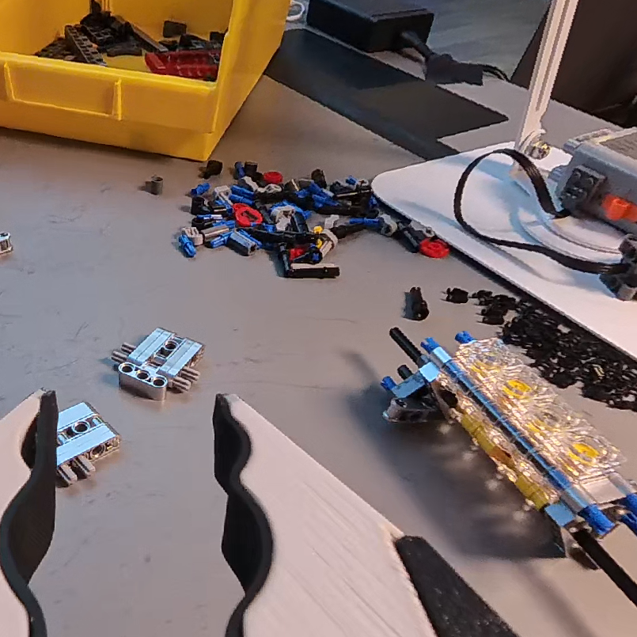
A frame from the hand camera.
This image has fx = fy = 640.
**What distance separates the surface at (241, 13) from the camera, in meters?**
0.421

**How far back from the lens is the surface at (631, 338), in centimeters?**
36.1

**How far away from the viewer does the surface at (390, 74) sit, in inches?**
25.7

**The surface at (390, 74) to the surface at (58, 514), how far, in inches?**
21.1

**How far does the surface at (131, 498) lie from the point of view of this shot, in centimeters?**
22.0

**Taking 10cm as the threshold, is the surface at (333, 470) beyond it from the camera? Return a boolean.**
True

